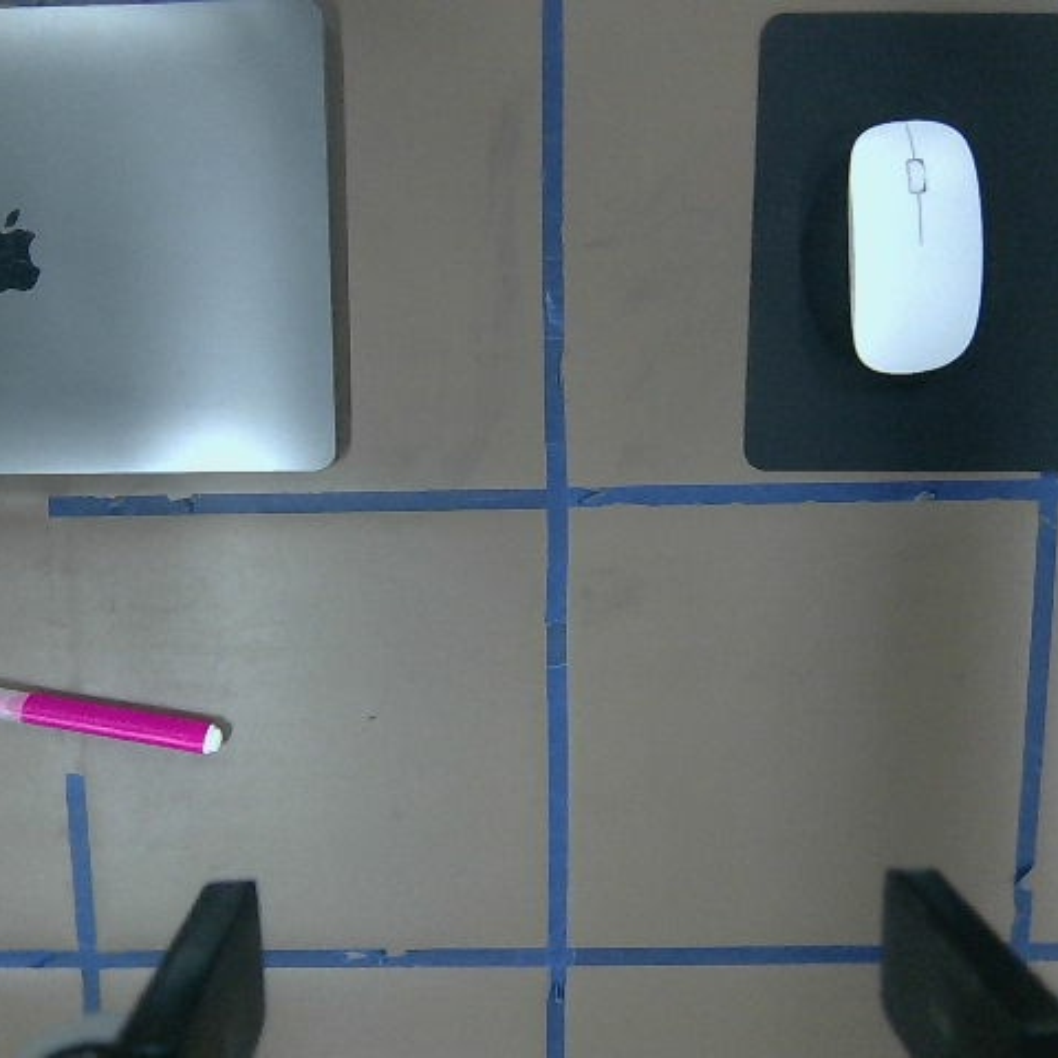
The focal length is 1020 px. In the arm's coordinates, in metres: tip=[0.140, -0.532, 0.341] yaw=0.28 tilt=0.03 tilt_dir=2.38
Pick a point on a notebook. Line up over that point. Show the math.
Notebook: at (67, 243)
Spot straight below the gripper: (532, 599)
Offset right in the image ≈ -0.210 m
Offset up in the image ≈ 0.172 m
Image right, in the arm's axes = (cos(yaw), sin(yaw)) = (cos(0.28), sin(0.28)) = (0.961, 0.276)
Image up, in the arm's axes = (-sin(yaw), cos(yaw)) = (-0.276, 0.961)
Move = offset right × image right + offset up × image up = -0.210 × (0.961, 0.276) + 0.172 × (-0.276, 0.961) = (-0.249, 0.107) m
Target = tip + move = (0.140, -0.532) + (-0.249, 0.107) = (-0.109, -0.425) m
Length of the move = √((-0.249)² + 0.107²) = 0.271 m
Already lined up (within 0.02 m)? 0.271 ≥ 0.02, so no
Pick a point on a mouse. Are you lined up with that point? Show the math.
Mouse: at (915, 243)
Spot straight below the gripper: (532, 599)
Offset right in the image ≈ 0.170 m
Offset up in the image ≈ 0.158 m
Image right, in the arm's axes = (cos(yaw), sin(yaw)) = (cos(0.28), sin(0.28)) = (0.961, 0.276)
Image up, in the arm's axes = (-sin(yaw), cos(yaw)) = (-0.276, 0.961)
Move = offset right × image right + offset up × image up = 0.170 × (0.961, 0.276) + 0.158 × (-0.276, 0.961) = (0.120, 0.199) m
Target = tip + move = (0.140, -0.532) + (0.120, 0.199) = (0.260, -0.333) m
Length of the move = √(0.120² + 0.199²) = 0.232 m
Lined up (within 0.02 m)? 0.232 ≥ 0.02, so no
